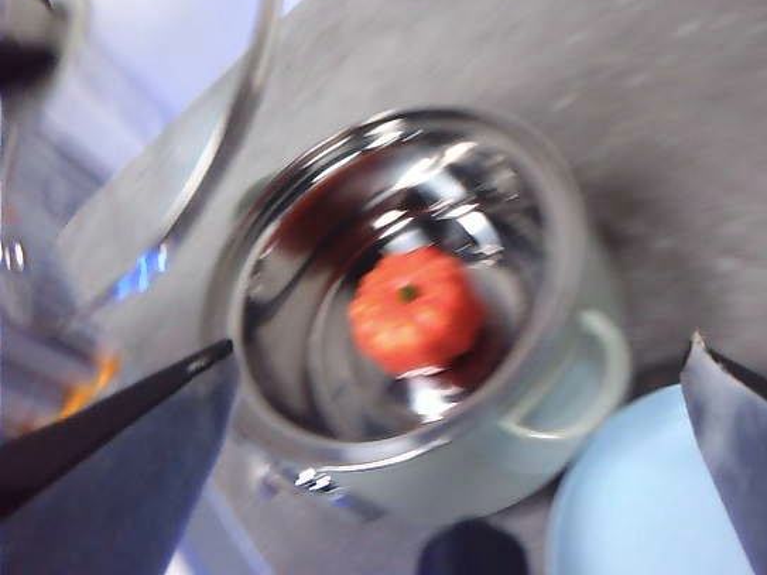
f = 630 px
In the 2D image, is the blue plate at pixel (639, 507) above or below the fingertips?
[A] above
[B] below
B
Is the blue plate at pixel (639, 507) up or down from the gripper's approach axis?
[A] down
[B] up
A
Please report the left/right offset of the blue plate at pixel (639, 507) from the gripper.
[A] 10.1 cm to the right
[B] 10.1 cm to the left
A
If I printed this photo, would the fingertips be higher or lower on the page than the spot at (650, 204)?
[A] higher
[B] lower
B
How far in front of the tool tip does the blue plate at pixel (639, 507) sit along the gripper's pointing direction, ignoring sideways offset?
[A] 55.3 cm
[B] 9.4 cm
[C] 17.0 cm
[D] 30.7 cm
C
